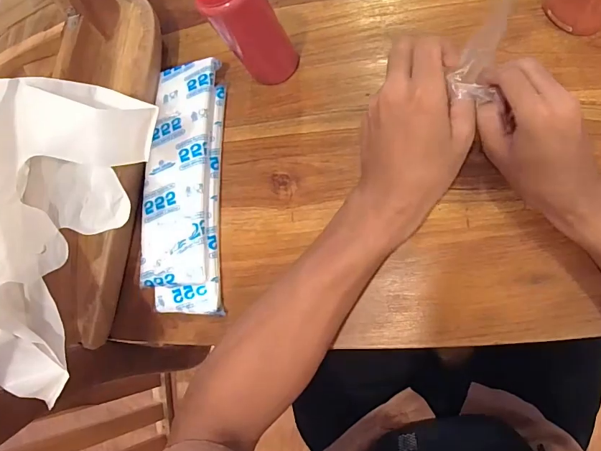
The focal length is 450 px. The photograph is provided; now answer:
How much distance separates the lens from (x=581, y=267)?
0.307 m

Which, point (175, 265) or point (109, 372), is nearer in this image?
point (175, 265)

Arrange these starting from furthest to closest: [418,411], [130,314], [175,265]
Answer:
[418,411], [130,314], [175,265]

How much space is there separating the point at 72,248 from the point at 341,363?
1.179ft

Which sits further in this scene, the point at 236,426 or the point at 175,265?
the point at 175,265

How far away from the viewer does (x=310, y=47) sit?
41.3cm

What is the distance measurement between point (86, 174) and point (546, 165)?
0.357 m

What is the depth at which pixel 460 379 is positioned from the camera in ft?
1.662

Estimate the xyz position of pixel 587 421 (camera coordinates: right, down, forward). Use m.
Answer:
(0.373, 0.266, 0.458)

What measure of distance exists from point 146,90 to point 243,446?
0.330m

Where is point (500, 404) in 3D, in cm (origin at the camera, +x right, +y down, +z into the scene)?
(21.8, 20.3, 43.2)

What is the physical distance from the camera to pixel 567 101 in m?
0.259

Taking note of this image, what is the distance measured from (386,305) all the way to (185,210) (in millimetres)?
192

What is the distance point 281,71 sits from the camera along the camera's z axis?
40.8cm

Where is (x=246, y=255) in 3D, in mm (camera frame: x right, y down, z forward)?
(-49, 27, 396)

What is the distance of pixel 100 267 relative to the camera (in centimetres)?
38.0

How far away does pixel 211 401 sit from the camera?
0.992ft

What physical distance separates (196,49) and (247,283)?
258 millimetres

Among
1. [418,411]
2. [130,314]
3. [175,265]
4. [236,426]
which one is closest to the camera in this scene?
[236,426]

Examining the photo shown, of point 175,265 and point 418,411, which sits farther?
point 418,411

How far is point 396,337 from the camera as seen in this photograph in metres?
0.347

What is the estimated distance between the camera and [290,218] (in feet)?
1.275

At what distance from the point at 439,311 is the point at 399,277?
0.043 metres
